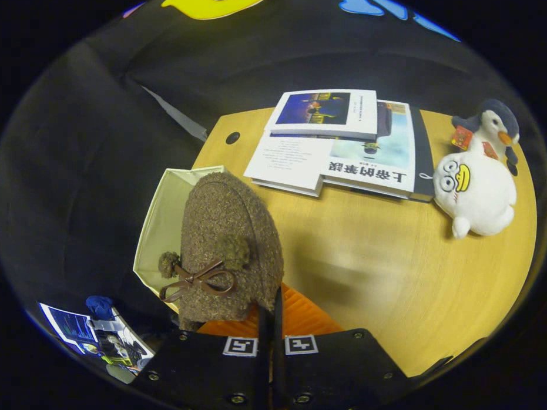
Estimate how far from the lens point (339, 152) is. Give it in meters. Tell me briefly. Along the camera's viewing axis, point (339, 152) is 0.32 meters out.
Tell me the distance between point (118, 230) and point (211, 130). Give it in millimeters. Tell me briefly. The 3D distance between point (118, 230) and point (211, 130) comes to 729 millimeters.
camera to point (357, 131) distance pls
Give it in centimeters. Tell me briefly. The distance from the camera to point (357, 131) is 30 centimeters.
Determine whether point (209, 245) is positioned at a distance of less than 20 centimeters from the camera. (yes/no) Yes
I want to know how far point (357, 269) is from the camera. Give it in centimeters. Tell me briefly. Seen from the camera, point (357, 269) lies at a depth of 30 centimeters.
